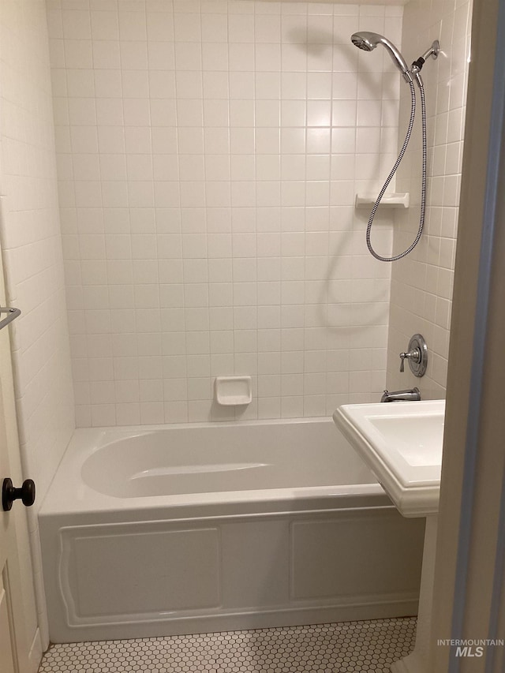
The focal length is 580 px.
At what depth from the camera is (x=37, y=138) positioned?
2.15 m

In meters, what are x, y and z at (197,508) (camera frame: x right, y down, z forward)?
(-0.19, 0.60, 2.01)

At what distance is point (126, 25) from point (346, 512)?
6.99 feet

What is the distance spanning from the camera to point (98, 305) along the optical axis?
8.66ft

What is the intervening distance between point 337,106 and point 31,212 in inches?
55.4

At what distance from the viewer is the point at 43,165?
7.36ft

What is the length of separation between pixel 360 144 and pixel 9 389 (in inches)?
72.0

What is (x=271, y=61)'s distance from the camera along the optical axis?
8.20ft

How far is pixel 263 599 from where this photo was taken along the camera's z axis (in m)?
2.10

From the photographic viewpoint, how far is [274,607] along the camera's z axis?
6.93 feet

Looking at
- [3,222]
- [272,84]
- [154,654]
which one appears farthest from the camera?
[272,84]

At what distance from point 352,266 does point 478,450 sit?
228 centimetres

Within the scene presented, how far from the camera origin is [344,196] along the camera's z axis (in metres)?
2.67

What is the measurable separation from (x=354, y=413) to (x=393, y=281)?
122 cm

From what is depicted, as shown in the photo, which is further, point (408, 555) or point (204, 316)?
point (204, 316)

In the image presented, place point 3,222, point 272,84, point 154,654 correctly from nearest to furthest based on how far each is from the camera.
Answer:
1. point 3,222
2. point 154,654
3. point 272,84

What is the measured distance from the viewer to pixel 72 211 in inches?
100.0

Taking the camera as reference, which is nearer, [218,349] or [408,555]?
[408,555]

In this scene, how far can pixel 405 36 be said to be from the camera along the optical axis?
8.20 ft

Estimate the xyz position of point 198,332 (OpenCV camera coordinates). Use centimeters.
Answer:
(-25, -2, 271)

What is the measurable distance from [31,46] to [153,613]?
2.10 meters

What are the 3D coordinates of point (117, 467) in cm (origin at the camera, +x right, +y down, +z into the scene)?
(-62, 60, 266)

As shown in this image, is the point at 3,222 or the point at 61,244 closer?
the point at 3,222
